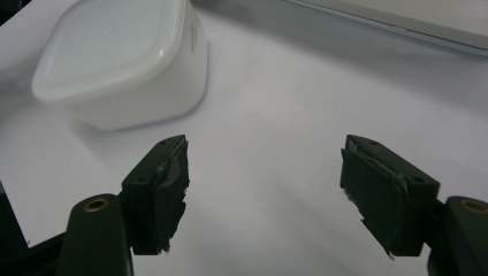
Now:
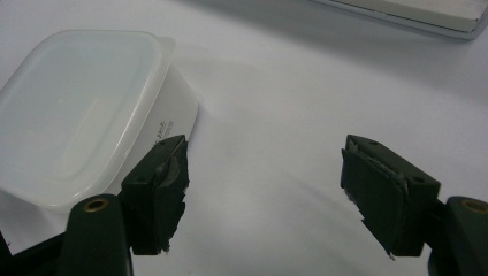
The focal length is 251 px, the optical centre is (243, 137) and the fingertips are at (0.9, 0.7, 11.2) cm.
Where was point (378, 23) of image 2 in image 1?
[397, 38]
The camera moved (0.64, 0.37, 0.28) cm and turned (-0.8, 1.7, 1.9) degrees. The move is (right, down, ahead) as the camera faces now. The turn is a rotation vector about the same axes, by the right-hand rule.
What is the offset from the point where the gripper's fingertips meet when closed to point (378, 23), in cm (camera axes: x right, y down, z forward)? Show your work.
Same point in image 1: (397, 38)
Lens distortion: small
Without the rotation = (397, 38) rotated by (0.8, -1.7, -1.9) degrees = (384, 31)
Shift in y = 31 - 23 = 8 px, too small to triangulate
Depth by eye ≈ 18.6 cm
Right of the camera ≈ 10.1 cm
Down from the camera ≈ -8.6 cm
Offset = (right, down, depth) - fingertips = (10.1, -8.6, 18.6) - (0.9, 0.7, 11.2) = (9.2, -9.3, 7.4) cm
Would the fingertips close on that exact spot? no
